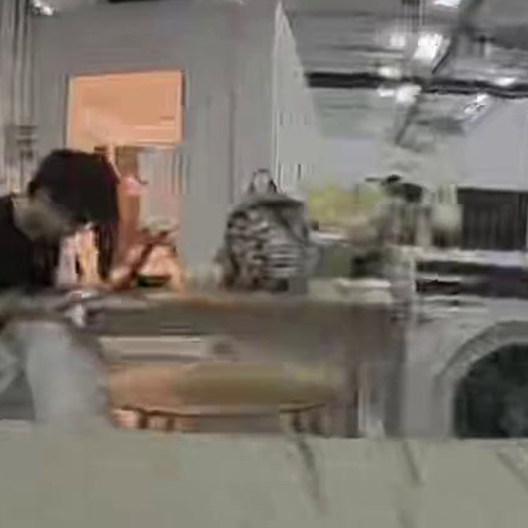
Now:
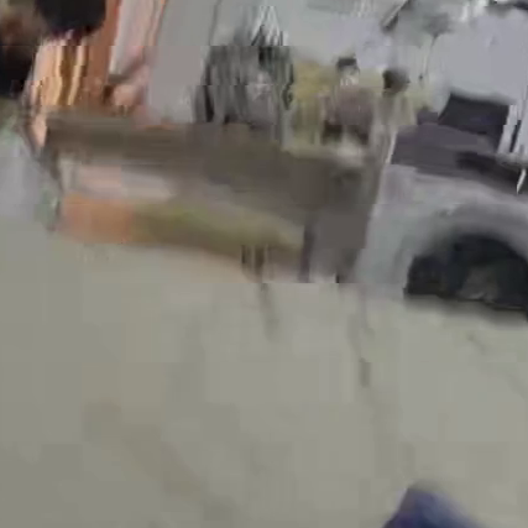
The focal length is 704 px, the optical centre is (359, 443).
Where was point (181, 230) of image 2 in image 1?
[226, 392]
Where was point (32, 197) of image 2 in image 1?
[79, 392]
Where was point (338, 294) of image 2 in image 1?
[381, 451]
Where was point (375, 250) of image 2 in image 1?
[416, 385]
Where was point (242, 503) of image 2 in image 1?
out of view
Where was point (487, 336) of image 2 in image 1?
out of view
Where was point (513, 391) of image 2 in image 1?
out of view
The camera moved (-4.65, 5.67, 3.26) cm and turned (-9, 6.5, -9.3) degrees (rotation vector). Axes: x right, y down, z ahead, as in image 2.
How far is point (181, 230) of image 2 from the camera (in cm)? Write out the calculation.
Match in image 1: (226, 392)
Lens distortion: too large to triangulate
Estimated depth ≈ 181.3 cm
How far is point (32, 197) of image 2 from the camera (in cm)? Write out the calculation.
Match in image 1: (79, 392)
Lens distortion: too large to triangulate
Estimated depth ≈ 153.5 cm
